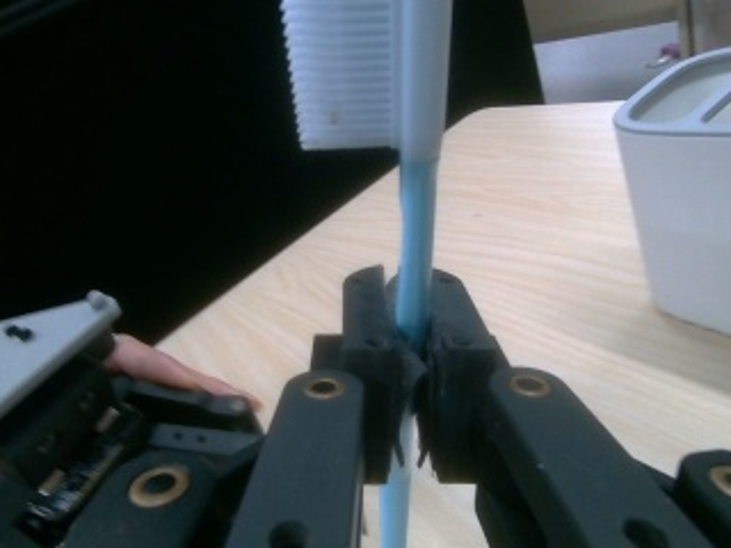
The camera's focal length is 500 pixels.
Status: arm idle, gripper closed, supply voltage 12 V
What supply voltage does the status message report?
The reported supply voltage is 12 V.

The brush at [421, 92] is how far from the spot at [579, 69]? Roughly is fine.
278 cm.

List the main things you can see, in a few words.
Toothbrush, black grippers, container, table, part of a hand

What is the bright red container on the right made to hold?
It's white, not red.

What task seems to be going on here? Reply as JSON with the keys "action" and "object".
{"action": "holding upright in the gripper", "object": "toothbrush"}

Which is closest to the camera between the spot at [366, 67] and the spot at [501, 172]?
The spot at [366, 67].

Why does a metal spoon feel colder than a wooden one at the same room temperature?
Metal conducts heat away from your hand faster than wood does.

